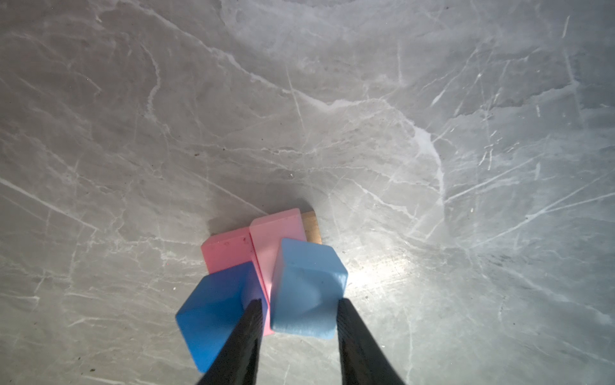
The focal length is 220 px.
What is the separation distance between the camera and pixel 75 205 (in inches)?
5.77

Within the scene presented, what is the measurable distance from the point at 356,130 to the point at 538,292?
18.0cm

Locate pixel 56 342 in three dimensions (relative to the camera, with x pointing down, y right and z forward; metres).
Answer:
(0.109, -0.184, 0.163)

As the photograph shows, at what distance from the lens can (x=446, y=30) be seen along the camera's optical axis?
133mm

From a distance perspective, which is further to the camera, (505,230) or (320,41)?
(505,230)

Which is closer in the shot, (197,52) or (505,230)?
(197,52)

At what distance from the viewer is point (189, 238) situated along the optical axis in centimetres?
15.1

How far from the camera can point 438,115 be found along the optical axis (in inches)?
5.54

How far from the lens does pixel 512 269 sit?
0.158 m

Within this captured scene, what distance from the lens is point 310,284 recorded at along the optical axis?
0.300ft

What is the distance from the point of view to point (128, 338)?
0.163 metres

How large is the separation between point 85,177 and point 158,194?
1.90 inches

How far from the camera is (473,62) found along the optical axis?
0.446 ft

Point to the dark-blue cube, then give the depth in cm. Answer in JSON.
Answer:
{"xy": [216, 317], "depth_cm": 9.3}

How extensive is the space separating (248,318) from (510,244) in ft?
0.615

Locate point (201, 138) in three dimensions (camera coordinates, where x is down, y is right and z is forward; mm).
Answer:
(-31, -64, 141)

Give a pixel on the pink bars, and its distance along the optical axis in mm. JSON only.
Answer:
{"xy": [229, 248], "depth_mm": 121}

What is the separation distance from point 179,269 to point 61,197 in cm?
9.0

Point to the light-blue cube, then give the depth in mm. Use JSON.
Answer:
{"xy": [307, 286], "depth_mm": 91}
